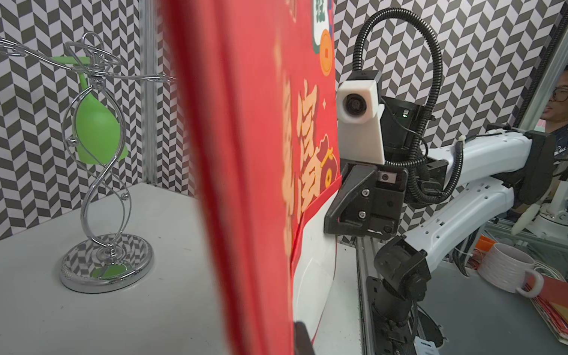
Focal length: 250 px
The depth of the spot at x=551, y=283 is 66.8 cm.
The estimated depth of the spot at x=476, y=255 from the camera is 73.0 cm.
The spot at x=412, y=352 lies at roughly 41.9 cm from the camera.
Given the spot at x=36, y=340 and the spot at x=358, y=347, the farther one from the lens is the spot at x=358, y=347.
Relative to the camera, the spot at x=472, y=207 sits at a depth of 43.9 cm.
The spot at x=412, y=352 and the spot at x=551, y=283 are 54.8 cm apart.
distance from the spot at x=386, y=246 to the spot at x=358, y=347 is roughly 16.9 cm
The z-distance from the camera to the spot at x=386, y=246 is 47.0 cm.
